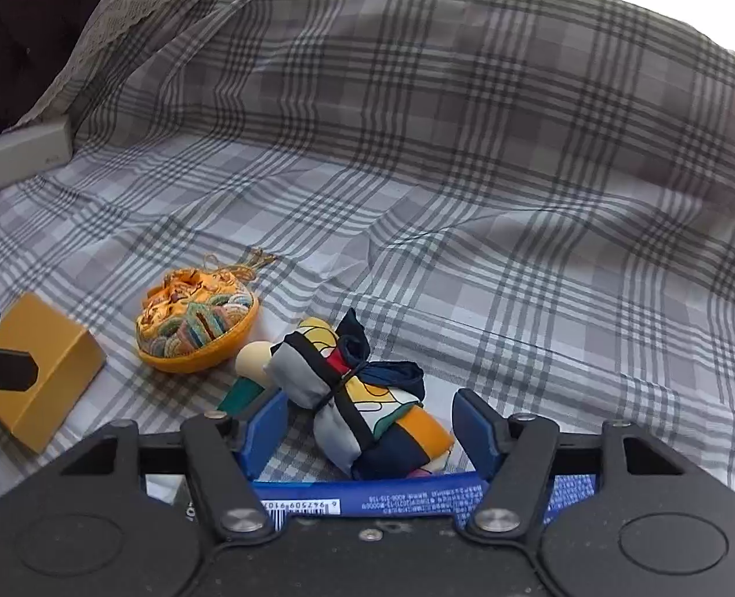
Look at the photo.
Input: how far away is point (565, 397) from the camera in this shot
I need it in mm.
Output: 246 mm
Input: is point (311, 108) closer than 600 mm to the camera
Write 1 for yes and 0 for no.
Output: 1
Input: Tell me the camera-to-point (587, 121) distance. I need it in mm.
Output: 322 mm
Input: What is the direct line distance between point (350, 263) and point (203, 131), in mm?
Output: 313 mm
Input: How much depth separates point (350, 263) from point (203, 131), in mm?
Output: 165 mm
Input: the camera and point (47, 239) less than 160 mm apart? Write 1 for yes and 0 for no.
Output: 0
